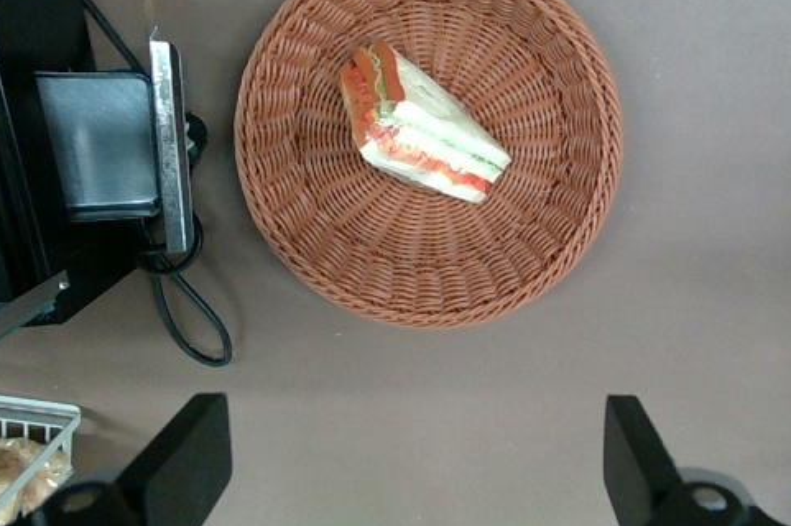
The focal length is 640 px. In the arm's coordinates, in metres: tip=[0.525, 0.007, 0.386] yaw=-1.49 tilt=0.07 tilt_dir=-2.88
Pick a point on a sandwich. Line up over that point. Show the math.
Sandwich: pixel (423, 125)
Spot straight below the gripper: (445, 175)
Error right in the picture ≈ -0.012 m
Error up in the picture ≈ 0.040 m
Picture right, in the arm's axes = (cos(yaw), sin(yaw)) = (cos(-1.49), sin(-1.49)) = (0.081, -0.997)
Picture up, in the arm's axes = (-sin(yaw), cos(yaw)) = (0.997, 0.081)
Move = error right × picture right + error up × picture up = -0.012 × (0.081, -0.997) + 0.040 × (0.997, 0.081) = (0.039, 0.015) m
Goal = tip + move = (0.525, 0.007) + (0.039, 0.015) = (0.564, 0.022) m
Distance to move = √(0.039² + 0.015²) = 0.042 m
Lined up before moving (within 0.02 m)? 0.042 ≥ 0.02, so no
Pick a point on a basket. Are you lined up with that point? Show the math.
Basket: pixel (301, 207)
Spot straight below the gripper: (445, 175)
Error right in the picture ≈ -0.119 m
Error up in the picture ≈ -0.037 m
Picture right, in the arm's axes = (cos(yaw), sin(yaw)) = (cos(-1.49), sin(-1.49)) = (0.081, -0.997)
Picture up, in the arm's axes = (-sin(yaw), cos(yaw)) = (0.997, 0.081)
Move = error right × picture right + error up × picture up = -0.119 × (0.081, -0.997) + (-0.037) × (0.997, 0.081) = (-0.047, 0.116) m
Goal = tip + move = (0.525, 0.007) + (-0.047, 0.116) = (0.478, 0.123) m
Distance to move = √((-0.047)² + 0.116²) = 0.125 m
Lined up (within 0.02 m)? 0.125 ≥ 0.02, so no
